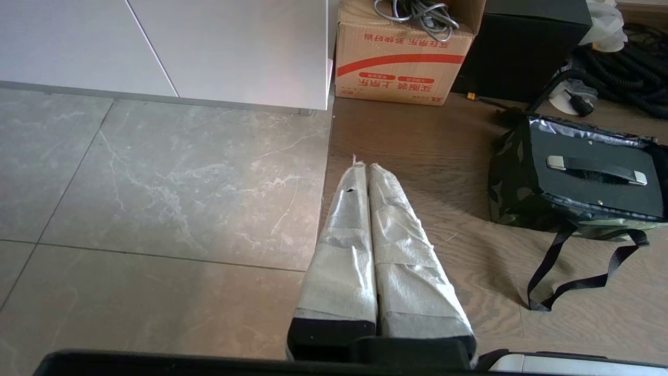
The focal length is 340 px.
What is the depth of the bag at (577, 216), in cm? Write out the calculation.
Physical size ≈ 36.8 cm
Edge pixels: (577, 122), (577, 289)
Apparent size = 289 − 122 = 167 px
Depth = focal length × physical size ÷ apparent size = 340 × 36.8 ÷ 167 = 74.9 cm
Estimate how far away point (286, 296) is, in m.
0.707
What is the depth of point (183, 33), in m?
0.645
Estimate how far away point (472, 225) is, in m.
0.802
